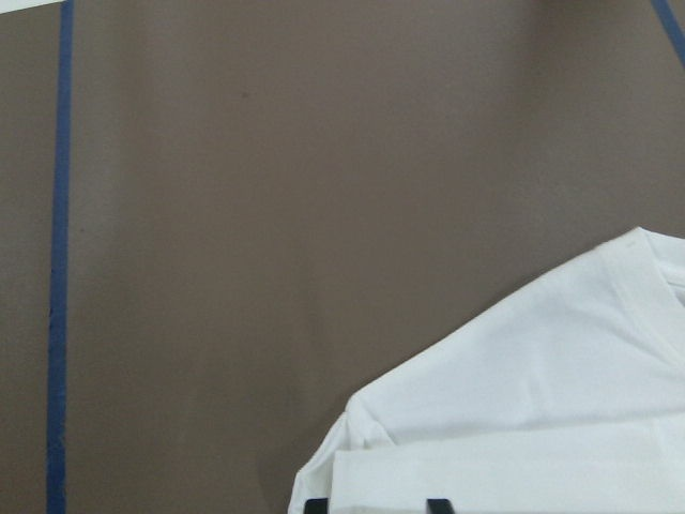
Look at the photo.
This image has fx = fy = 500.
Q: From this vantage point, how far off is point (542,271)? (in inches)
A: ~10.6 inches.
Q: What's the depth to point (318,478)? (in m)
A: ~0.240 metres.
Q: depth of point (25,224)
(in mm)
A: ~301 millimetres.
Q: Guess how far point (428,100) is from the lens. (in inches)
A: ~12.3 inches.
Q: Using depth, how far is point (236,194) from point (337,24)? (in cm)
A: ~14.1 centimetres.
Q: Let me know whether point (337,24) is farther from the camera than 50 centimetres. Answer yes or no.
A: No.
